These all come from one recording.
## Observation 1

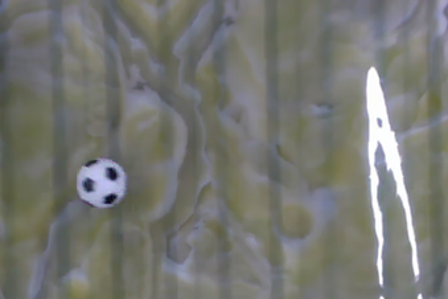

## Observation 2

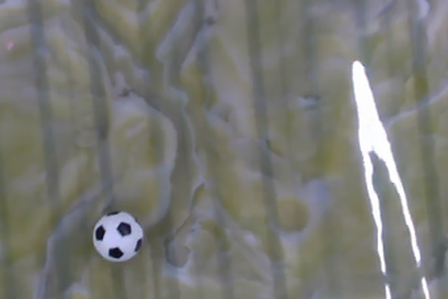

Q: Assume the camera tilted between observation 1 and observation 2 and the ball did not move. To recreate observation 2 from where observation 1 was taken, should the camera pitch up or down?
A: up
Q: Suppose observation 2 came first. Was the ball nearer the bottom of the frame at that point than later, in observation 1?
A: yes
